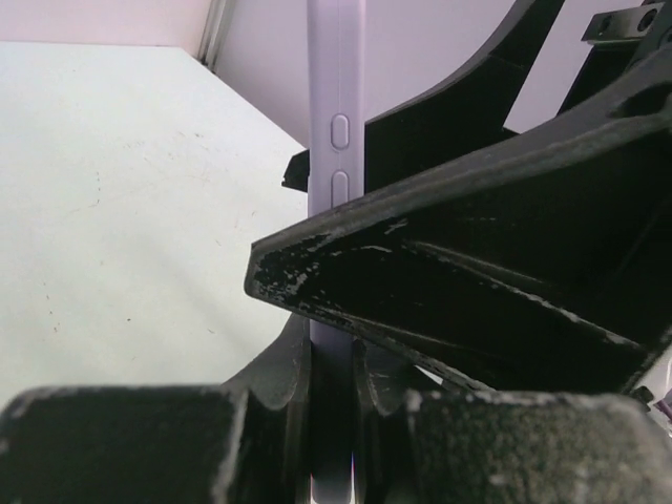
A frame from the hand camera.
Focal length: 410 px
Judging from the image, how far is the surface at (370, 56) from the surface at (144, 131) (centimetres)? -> 37.1
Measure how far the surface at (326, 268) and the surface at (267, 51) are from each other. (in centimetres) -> 78.0
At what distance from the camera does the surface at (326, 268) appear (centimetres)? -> 8.6
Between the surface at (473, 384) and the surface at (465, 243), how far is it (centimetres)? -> 3.5
